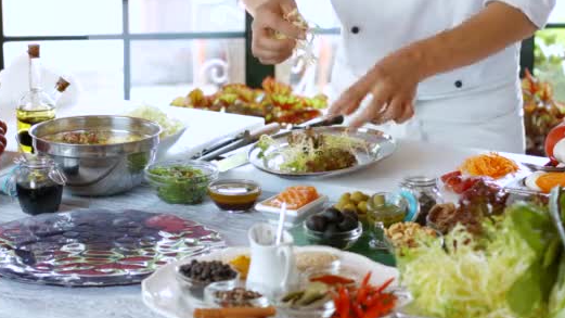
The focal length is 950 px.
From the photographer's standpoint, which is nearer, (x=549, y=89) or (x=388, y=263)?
(x=388, y=263)

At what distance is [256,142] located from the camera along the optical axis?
2.45 meters

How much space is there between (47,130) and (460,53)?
100 centimetres

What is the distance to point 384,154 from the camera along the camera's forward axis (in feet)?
7.72

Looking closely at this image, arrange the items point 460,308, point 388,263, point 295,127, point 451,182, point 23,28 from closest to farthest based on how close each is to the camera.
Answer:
point 460,308 → point 388,263 → point 451,182 → point 295,127 → point 23,28

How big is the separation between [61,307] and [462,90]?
1617 mm

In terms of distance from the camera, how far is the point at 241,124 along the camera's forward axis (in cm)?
270

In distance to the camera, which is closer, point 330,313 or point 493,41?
point 330,313

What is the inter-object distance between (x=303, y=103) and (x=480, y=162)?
5.71 feet

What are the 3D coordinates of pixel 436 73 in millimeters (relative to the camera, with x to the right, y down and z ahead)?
(371, -206, 2293)

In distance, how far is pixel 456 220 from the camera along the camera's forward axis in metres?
1.68

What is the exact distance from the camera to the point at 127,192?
7.18ft

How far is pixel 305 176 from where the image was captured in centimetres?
221

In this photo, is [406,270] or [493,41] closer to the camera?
[406,270]

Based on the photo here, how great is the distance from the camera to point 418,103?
113 inches

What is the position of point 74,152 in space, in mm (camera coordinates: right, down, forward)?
(-453, -14, 2080)

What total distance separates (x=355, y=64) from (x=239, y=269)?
1450 millimetres

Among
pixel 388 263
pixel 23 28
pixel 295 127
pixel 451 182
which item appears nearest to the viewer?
pixel 388 263

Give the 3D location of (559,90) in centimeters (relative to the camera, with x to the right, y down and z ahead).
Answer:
(134, -33, 460)

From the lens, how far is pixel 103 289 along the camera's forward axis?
1609 millimetres

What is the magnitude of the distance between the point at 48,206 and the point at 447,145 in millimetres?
1093

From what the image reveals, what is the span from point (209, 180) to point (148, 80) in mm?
2302

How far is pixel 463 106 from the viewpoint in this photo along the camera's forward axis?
2.82 m
